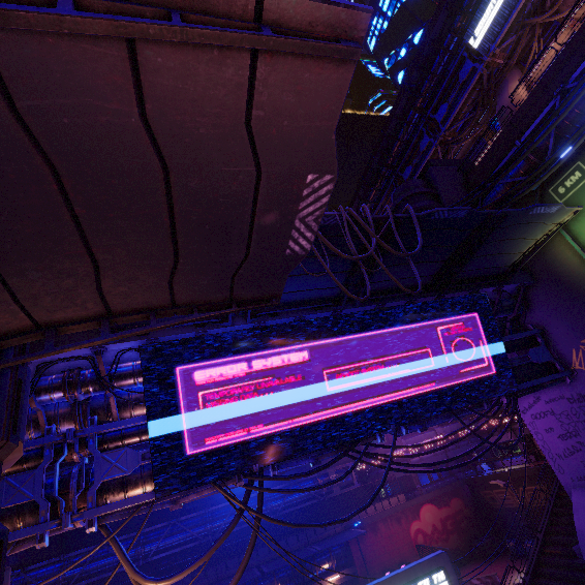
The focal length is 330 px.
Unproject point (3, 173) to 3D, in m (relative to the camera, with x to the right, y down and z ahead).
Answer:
(-2.34, -0.96, 2.75)

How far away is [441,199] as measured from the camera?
21.4 m

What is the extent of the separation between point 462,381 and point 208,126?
13465 mm

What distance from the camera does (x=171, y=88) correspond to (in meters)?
2.61

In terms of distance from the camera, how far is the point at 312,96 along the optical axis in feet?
9.55

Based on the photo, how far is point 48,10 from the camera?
6.14 feet

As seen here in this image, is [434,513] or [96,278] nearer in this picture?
[96,278]

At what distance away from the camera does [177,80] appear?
2.57 m

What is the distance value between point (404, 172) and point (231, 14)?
4772 cm

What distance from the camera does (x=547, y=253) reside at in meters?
15.5

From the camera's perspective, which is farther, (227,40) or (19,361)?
(19,361)

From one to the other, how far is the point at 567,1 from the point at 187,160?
4451 cm

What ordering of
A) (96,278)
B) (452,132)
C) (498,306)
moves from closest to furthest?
(96,278) → (498,306) → (452,132)

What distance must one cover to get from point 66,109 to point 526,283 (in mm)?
18589

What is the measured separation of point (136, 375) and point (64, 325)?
693 cm

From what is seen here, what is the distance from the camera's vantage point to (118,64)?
7.88 ft

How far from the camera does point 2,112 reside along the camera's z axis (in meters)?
2.43

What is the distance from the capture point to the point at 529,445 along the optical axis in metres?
31.3

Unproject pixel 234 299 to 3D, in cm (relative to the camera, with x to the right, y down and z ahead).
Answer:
(-93, 12, 529)

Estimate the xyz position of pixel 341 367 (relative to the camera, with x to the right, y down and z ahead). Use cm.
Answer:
(176, 270, 1168)

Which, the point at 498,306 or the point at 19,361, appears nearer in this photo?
the point at 19,361

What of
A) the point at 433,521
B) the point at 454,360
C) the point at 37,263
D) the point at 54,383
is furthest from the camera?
the point at 433,521

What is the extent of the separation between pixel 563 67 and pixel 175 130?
2242cm
